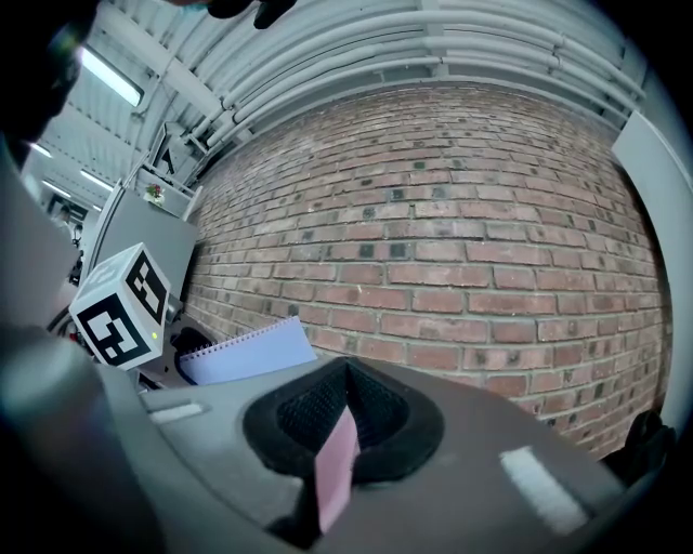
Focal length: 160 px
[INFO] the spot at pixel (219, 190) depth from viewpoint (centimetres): 99.2
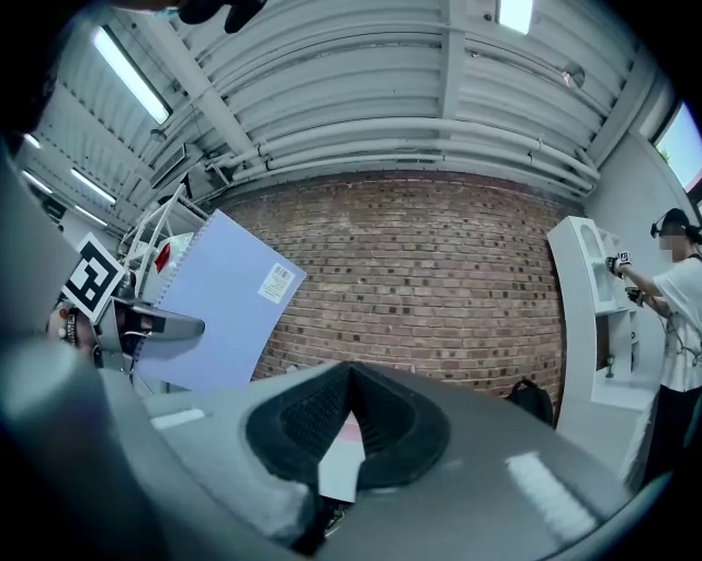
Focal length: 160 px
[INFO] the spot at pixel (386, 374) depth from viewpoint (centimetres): 8.7
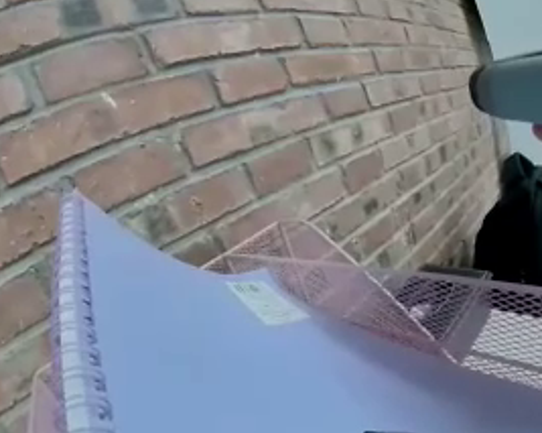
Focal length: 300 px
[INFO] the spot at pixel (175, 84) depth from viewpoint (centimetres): 32.5
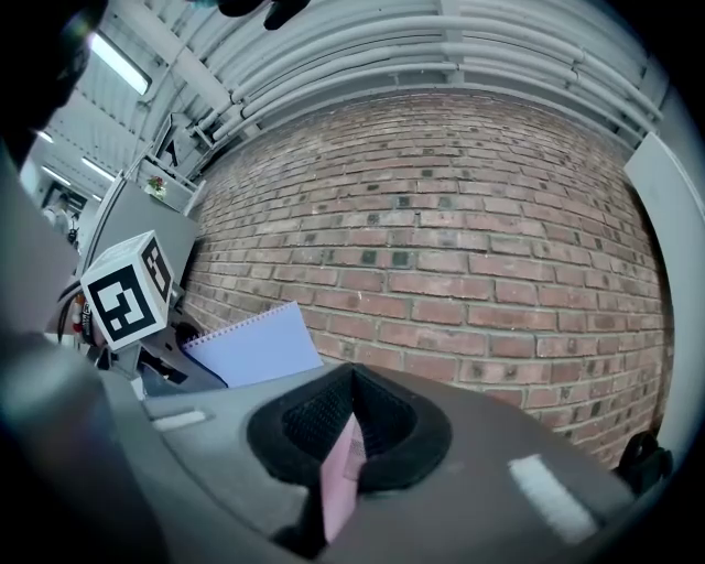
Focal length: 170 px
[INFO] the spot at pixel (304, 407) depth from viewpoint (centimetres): 6.1
